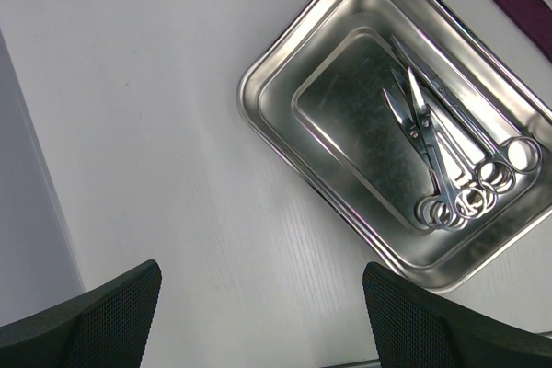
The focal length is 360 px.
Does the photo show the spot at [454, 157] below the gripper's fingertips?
No.
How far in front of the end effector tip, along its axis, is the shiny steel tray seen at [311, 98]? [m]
0.205 meters.
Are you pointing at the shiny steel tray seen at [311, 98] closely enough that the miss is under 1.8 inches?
No.
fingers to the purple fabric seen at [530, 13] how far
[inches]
11.8 inches.
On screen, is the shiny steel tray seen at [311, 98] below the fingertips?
No.
